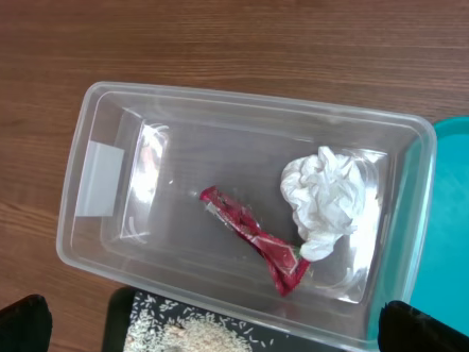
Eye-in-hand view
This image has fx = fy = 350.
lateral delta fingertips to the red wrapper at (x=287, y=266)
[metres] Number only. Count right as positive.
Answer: 0.072
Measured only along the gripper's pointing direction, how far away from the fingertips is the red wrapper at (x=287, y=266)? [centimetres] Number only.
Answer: 21.4
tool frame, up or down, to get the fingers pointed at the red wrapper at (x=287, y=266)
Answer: down
